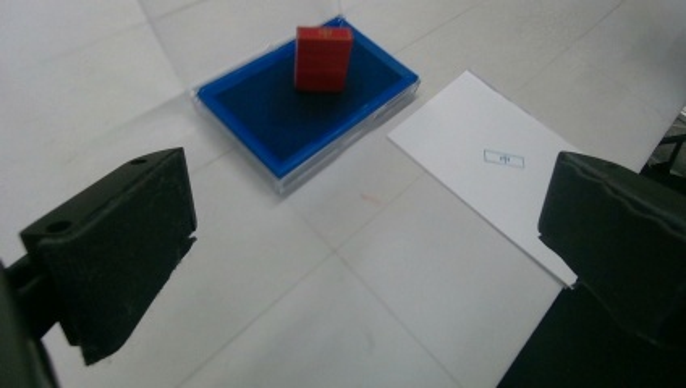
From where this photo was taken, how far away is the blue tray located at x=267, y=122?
22.0 centimetres

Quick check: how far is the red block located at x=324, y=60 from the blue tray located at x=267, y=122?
5.2 centimetres

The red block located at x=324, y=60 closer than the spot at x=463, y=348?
no

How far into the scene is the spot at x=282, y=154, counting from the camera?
21.0 centimetres

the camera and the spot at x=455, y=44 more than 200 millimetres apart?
yes

